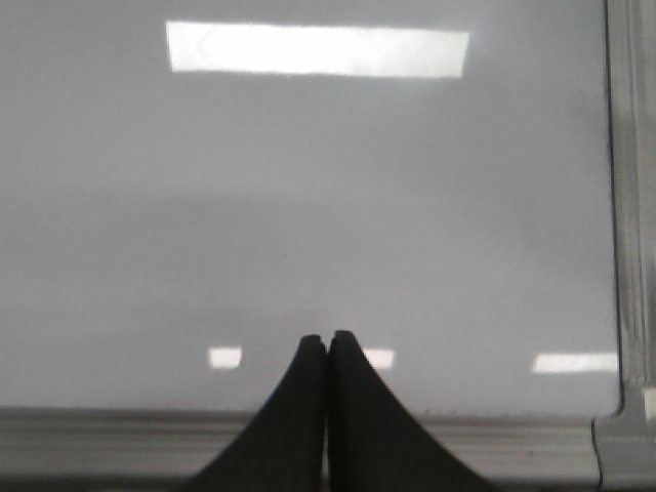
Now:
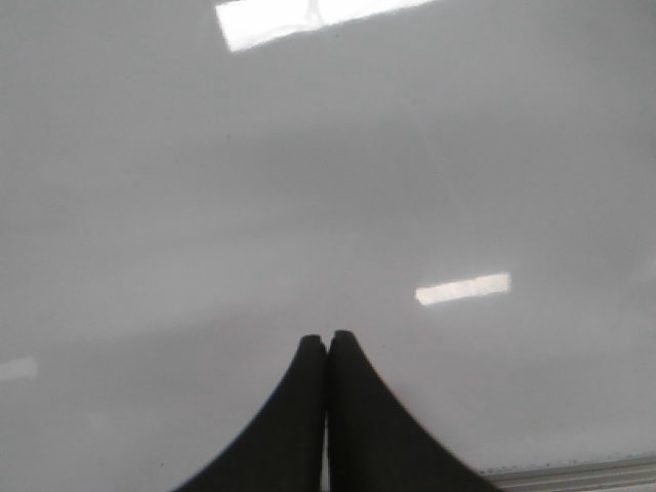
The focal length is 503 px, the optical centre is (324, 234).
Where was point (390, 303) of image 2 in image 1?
[298, 215]
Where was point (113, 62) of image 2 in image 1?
out of view
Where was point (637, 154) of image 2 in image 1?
[554, 124]
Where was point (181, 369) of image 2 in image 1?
[40, 239]
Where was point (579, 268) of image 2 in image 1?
[488, 217]
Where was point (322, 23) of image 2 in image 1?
out of view
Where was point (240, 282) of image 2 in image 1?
[137, 156]
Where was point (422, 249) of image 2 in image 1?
[343, 167]
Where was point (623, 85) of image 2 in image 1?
[552, 61]
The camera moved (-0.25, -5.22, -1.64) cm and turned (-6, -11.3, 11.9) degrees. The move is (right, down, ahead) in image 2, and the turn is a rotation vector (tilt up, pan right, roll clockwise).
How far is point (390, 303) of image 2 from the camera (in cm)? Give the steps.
Same point in image 1: (298, 215)
Lens distortion: small
Without the rotation = (298, 215) rotated by (6, 11.3, -11.9) degrees = (388, 157)
Disparity in y = 157 - 303 = -146 px
Pixels from centre = 157 - 234 = -77 px
Depth = (focal length · move down - pixels from centre · move ahead) / disparity = (503 · (-5.22) - (-77) · (-1.64)) / (-146) = (-2625.66 - 126.28) / (-146) = -2751.94 / (-146) = 18.8 cm
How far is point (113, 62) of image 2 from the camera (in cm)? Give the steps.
Same point in image 1: out of view, so can't triangulate
Depth ≈ 19.3 cm
